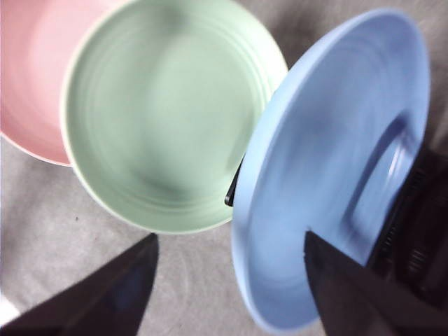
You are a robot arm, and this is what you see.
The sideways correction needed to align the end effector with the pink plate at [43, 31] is 7.4 in left.
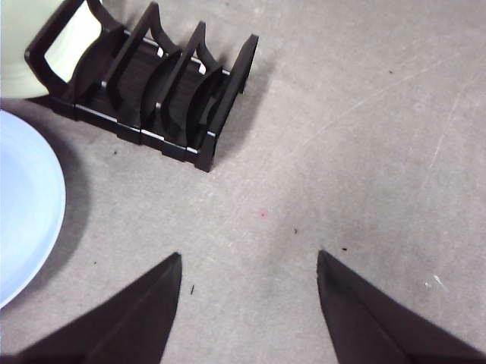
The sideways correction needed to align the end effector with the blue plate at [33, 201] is 7.4 in left.
